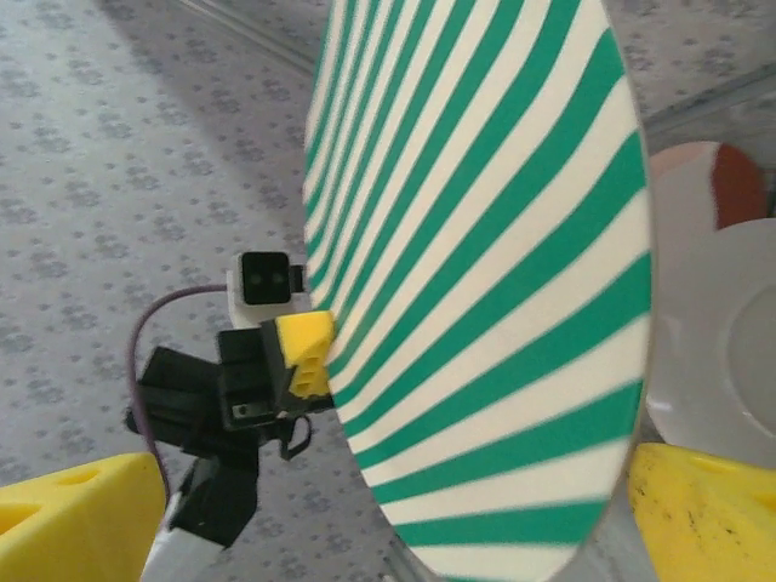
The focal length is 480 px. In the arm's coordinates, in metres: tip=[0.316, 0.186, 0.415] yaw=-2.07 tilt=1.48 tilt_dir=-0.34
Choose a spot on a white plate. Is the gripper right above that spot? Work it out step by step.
White plate: pixel (712, 387)
Going straight down, the gripper lands at: (587, 534)
Gap right in the picture ≈ -0.019 m (measured in the arm's xy plane; from this camera angle, the point appears right of the landing spot)
Gap up in the picture ≈ 0.151 m
Picture right, in the arm's axes = (cos(yaw), sin(yaw)) = (cos(-2.07), sin(-2.07)) = (-0.479, -0.878)
Picture up, in the arm's axes = (-sin(yaw), cos(yaw)) = (0.878, -0.479)
Move = gap right * picture right + gap up * picture up = -0.019 * (-0.479, -0.878) + 0.151 * (0.878, -0.479) = (0.142, -0.056) m
Target = tip + move = (0.316, 0.186) + (0.142, -0.056) = (0.458, 0.130) m
Distance to move = sqrt(0.142^2 + (-0.056)^2) = 0.153 m
Lined up (within 0.02 m)? 0.153 >= 0.02, so no
